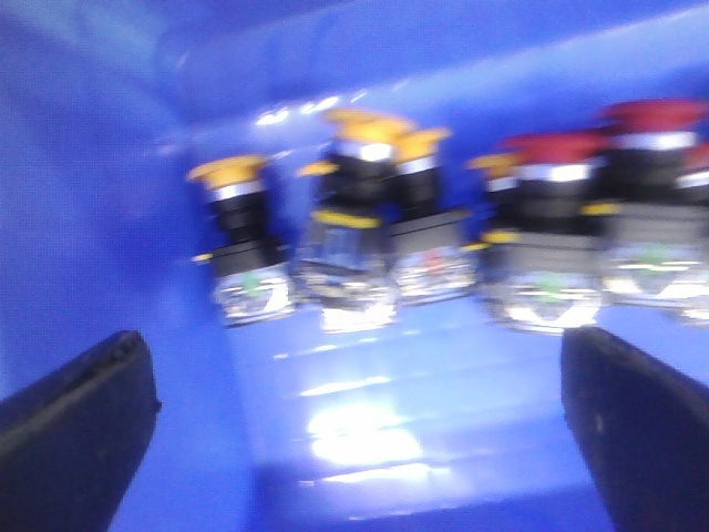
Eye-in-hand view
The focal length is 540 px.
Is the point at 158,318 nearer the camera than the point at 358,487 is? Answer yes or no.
Yes
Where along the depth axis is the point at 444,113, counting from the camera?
Approximately 0.260 metres.
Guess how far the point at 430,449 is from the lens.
Looks like 0.269 metres.
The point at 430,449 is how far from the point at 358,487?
That's roughly 0.041 metres.
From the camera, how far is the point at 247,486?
Roughly 0.261 metres from the viewpoint.
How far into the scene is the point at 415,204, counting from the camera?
The depth is 0.236 metres.
